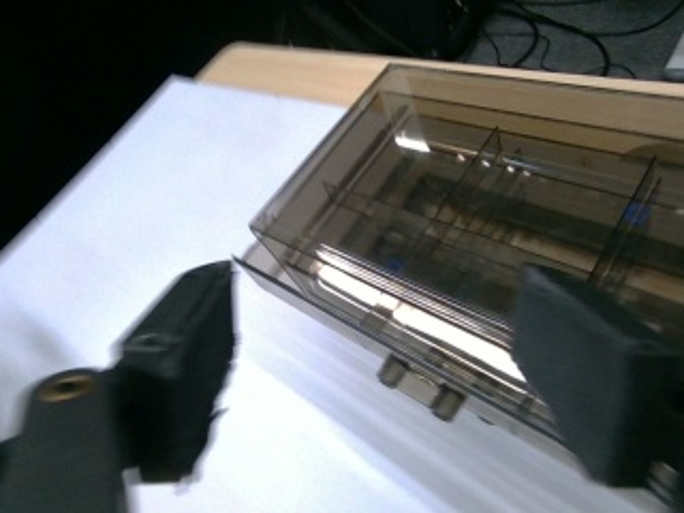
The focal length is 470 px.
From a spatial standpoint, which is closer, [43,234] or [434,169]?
[434,169]

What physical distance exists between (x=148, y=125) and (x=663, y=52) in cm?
129.1

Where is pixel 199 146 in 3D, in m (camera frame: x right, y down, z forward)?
(-0.154, -0.119, 0.497)

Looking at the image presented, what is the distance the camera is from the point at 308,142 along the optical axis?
432 millimetres

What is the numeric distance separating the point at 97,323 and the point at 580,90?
402mm

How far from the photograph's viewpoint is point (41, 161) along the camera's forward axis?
0.874m

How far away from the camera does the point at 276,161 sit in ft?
1.422

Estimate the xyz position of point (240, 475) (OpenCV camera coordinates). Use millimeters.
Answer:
(-62, 134, 281)

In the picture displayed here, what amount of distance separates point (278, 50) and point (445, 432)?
0.499m

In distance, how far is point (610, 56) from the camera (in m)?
1.261

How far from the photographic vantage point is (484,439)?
243 mm

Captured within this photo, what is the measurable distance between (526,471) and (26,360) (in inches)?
16.55

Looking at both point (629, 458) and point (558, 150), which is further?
point (558, 150)

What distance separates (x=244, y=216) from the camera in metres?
0.409

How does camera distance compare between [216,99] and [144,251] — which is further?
[216,99]

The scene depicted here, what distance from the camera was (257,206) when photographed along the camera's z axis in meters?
0.409

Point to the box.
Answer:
(558, 214)

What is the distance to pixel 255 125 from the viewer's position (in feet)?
1.571
